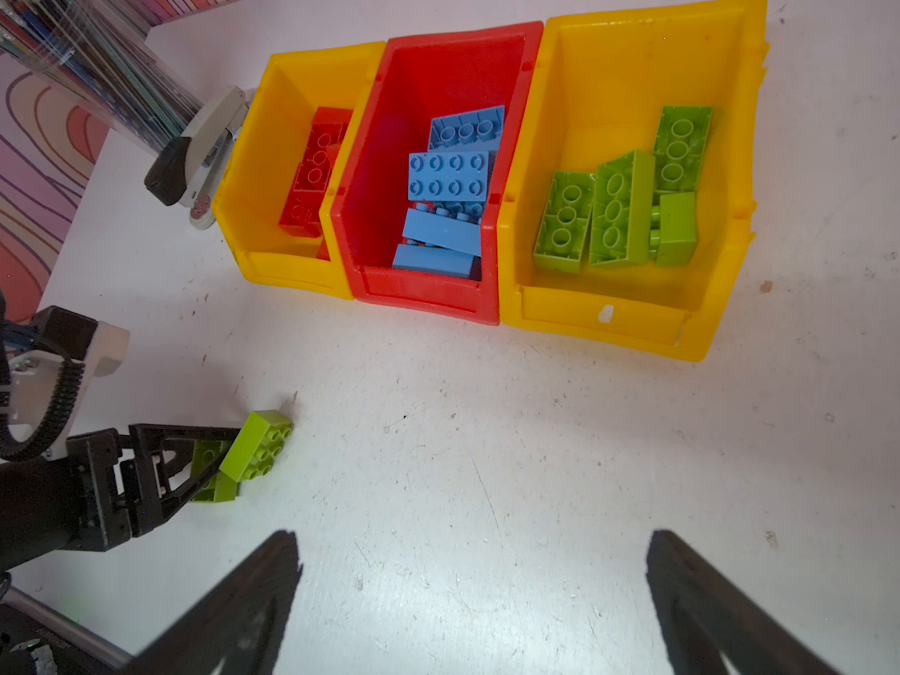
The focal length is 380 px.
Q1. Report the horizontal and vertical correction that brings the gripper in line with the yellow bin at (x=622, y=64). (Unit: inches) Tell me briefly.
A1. Approximately 4.0 inches right and 4.9 inches up.

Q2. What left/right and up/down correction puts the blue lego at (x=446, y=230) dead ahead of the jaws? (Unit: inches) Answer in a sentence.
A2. 0.5 inches left and 1.2 inches up should do it.

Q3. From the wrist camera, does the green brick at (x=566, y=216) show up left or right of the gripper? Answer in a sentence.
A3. It's right for the green brick at (x=566, y=216).

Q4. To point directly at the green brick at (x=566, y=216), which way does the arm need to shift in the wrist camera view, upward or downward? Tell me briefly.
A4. Up, in its own frame.

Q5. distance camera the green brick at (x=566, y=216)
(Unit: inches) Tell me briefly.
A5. Somewhere near 10.6 inches.

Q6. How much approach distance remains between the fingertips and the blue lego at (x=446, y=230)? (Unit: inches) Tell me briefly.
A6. Something like 8.1 inches.

